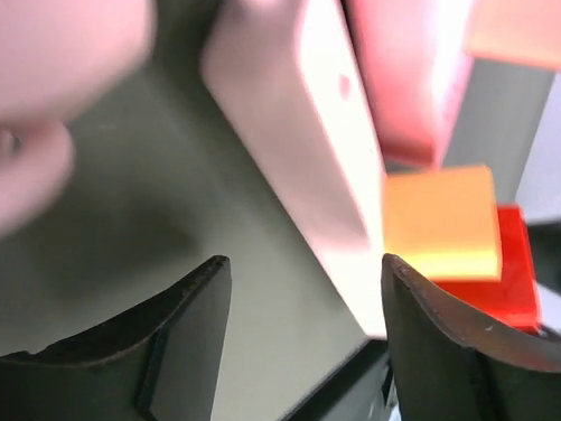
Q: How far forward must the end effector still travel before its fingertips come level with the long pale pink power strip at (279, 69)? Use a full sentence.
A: Along where the gripper points, the separation between its tips and the long pale pink power strip at (279, 69) is 1.2 centimeters.
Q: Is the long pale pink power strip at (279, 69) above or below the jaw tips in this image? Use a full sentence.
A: The long pale pink power strip at (279, 69) appears above the jaw tips in the image.
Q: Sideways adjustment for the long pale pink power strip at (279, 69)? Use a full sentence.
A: The left/right displacement of the long pale pink power strip at (279, 69) relative to the tool tip is 0.6 centimeters left.
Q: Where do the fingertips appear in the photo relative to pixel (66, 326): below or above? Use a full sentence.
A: In the photo, the fingertips are above pixel (66, 326).
